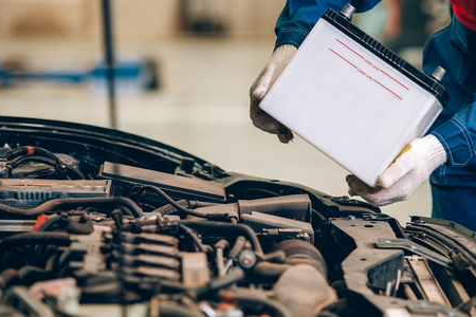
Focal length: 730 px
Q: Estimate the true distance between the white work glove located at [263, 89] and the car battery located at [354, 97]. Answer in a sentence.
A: From the white work glove located at [263, 89] to the car battery located at [354, 97] it is 7.3 inches.
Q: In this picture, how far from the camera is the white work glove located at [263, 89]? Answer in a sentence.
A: In this image, the depth of the white work glove located at [263, 89] is roughly 48.9 inches.
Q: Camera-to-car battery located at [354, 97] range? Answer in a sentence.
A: The car battery located at [354, 97] has a depth from the camera of 44.5 inches.
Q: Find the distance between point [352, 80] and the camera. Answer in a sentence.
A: Relative to the camera, point [352, 80] sits at a depth of 44.7 inches.
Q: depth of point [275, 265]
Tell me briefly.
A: The distance from the camera to point [275, 265] is 40.1 inches.
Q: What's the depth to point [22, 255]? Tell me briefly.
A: The camera is separated from point [22, 255] by 41.9 inches.
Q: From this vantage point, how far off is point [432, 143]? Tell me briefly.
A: Point [432, 143] is at a depth of 46.1 inches.
